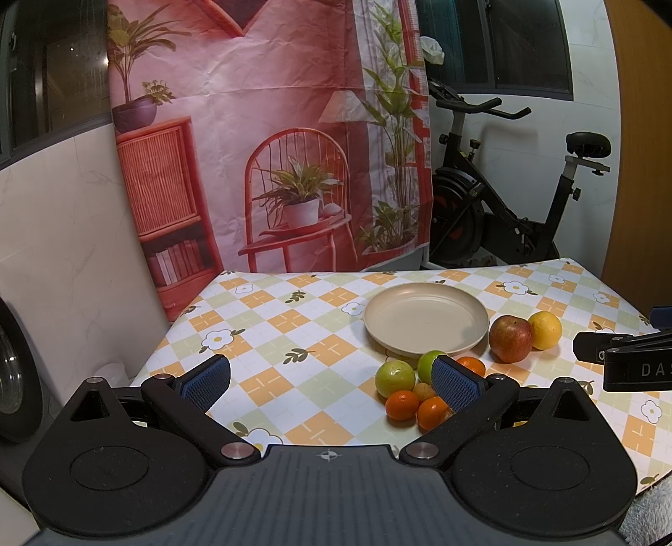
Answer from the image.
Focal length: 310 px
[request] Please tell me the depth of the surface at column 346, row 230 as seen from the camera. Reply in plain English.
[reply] Maybe 1208 mm.
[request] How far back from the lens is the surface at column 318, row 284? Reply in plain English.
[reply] About 649 mm from the camera.
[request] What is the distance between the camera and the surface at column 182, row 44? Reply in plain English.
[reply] The surface at column 182, row 44 sits about 610 mm away.
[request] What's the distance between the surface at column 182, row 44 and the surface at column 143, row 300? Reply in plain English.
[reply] ~937 mm
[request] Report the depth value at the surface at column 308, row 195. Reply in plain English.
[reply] It's roughly 1052 mm from the lens.
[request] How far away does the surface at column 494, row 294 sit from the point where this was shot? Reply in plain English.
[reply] Roughly 540 mm from the viewpoint.
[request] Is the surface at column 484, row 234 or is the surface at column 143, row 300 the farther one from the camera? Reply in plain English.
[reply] I think the surface at column 484, row 234.
